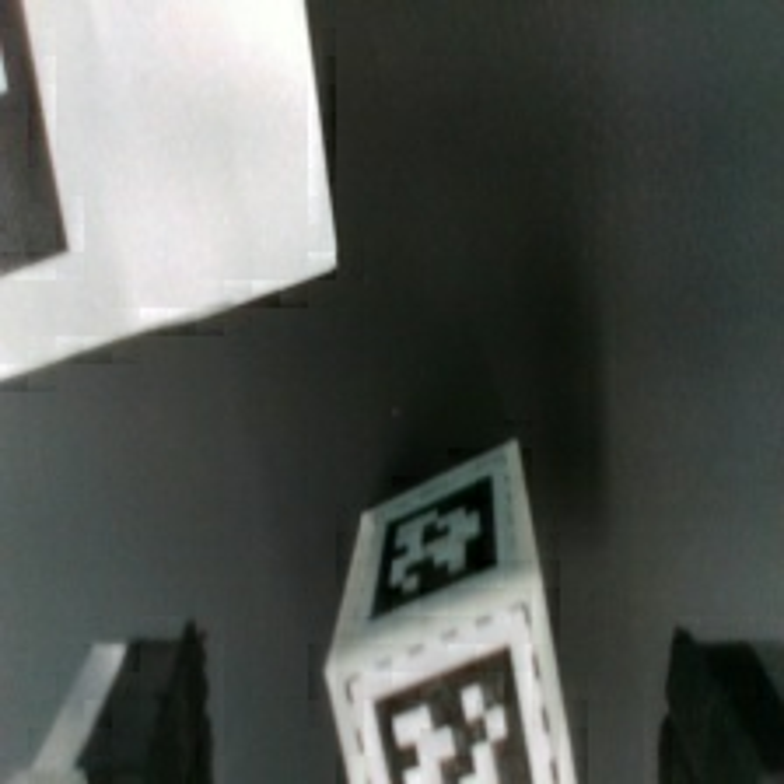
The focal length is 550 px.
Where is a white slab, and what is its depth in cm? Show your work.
Location: (187, 134)
Endpoints: (61, 189), (327, 189)
Apparent size = 327 - 61 = 266 px
Actual size ≈ 5.0 cm
Distance from the camera = focal length × actual size / apparent size = 550 × 5.0 / 266 = 10.3 cm
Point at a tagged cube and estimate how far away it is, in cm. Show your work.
Location: (442, 666)
Endpoints: (332, 648), (543, 612)
Apparent size = √((543 - 332)² + (648 - 612)²) = 214 px
Actual size ≈ 3.0 cm
Distance from the camera = focal length × actual size / apparent size = 550 × 3.0 / 214 = 7.7 cm
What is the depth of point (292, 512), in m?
0.11
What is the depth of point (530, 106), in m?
0.09
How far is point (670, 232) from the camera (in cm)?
9.5
